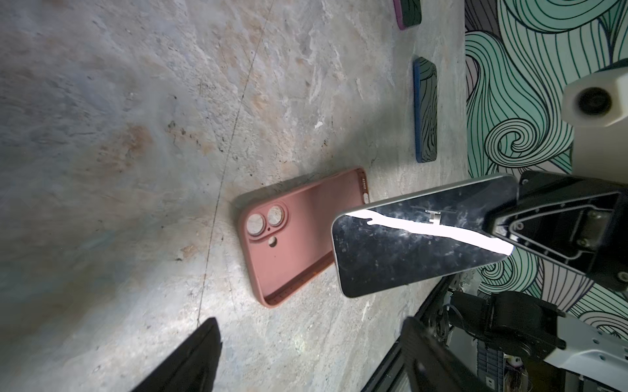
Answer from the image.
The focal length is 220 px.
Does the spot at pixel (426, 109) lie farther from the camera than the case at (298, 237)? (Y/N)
Y.
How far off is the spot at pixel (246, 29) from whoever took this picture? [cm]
Roughly 15.2cm.
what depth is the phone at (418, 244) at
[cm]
Looks like 17.2cm.
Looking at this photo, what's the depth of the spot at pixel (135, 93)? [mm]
The camera is 113mm from the spot at pixel (135, 93).
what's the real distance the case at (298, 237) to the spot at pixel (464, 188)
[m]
~0.133m
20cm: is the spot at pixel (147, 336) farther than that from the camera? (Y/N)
N.
